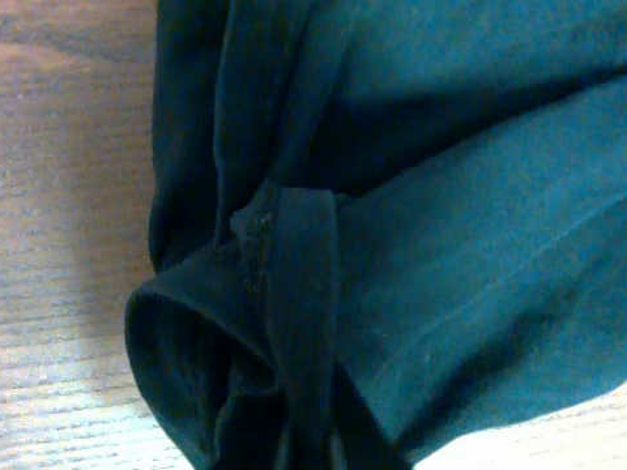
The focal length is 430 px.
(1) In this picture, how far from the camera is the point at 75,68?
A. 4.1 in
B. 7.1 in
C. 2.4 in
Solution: A. 4.1 in
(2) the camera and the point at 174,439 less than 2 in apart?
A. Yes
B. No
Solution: B. No
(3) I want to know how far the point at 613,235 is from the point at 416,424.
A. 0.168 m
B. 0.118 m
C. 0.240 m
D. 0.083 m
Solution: D. 0.083 m
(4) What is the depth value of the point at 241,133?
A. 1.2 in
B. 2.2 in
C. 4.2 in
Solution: C. 4.2 in
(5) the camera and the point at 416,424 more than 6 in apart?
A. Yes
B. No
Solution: B. No
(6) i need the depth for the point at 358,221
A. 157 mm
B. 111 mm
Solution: B. 111 mm
